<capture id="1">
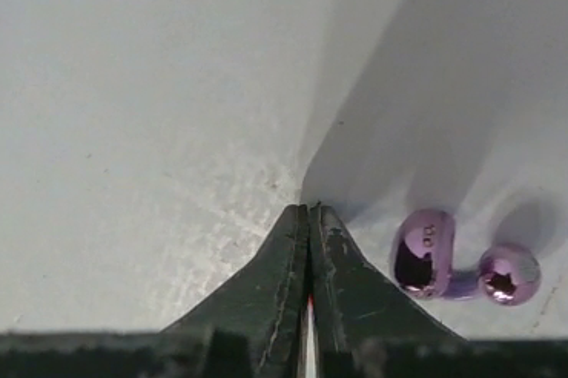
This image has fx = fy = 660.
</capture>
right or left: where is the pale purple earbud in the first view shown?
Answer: right
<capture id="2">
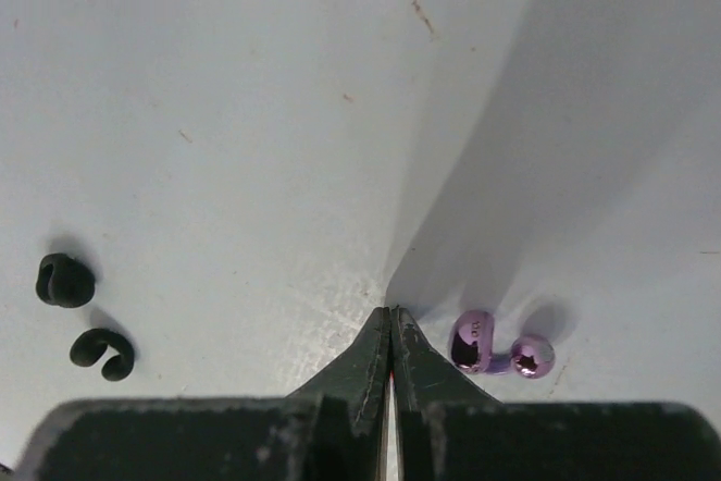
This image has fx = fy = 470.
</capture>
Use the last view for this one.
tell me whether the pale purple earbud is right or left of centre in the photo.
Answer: right
